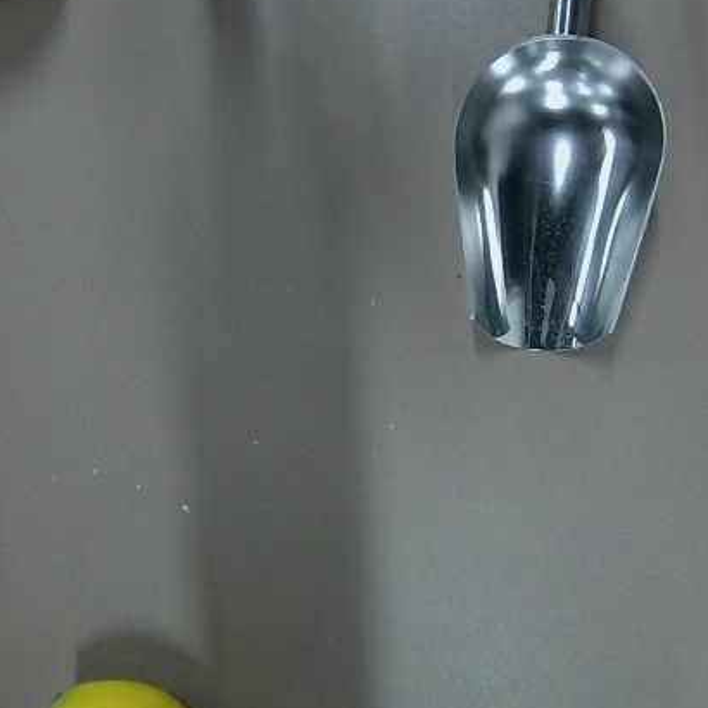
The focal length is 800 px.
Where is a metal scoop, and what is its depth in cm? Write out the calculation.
Pixel: (560, 145)
Edges: (460, 120), (662, 120)
Size in pixels = 662 - 460 = 202 px
Real size ≈ 9.1 cm
Depth = focal length · real size / size in pixels = 800 · 9.1 / 202 = 36.0 cm
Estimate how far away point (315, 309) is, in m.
0.41
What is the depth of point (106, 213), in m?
0.41
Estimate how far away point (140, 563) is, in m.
0.41
